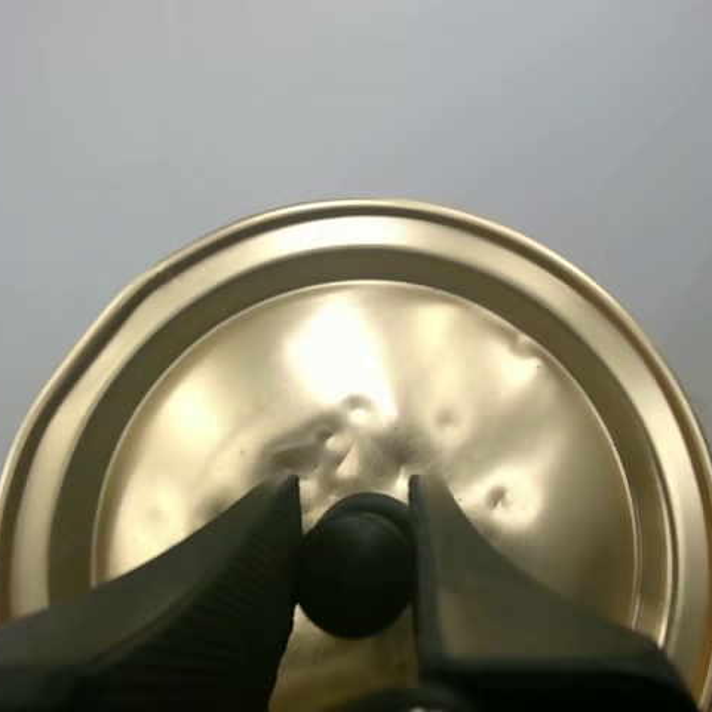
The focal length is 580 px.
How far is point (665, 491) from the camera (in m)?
0.136
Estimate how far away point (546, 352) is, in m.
0.149
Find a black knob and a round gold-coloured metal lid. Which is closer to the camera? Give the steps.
Black knob: pixel (355, 567), depth ≈ 11.4 cm
Round gold-coloured metal lid: pixel (352, 344), depth ≈ 15.0 cm
Compare the depths: 11.4 < 15.0
Closer: black knob
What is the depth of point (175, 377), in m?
0.151
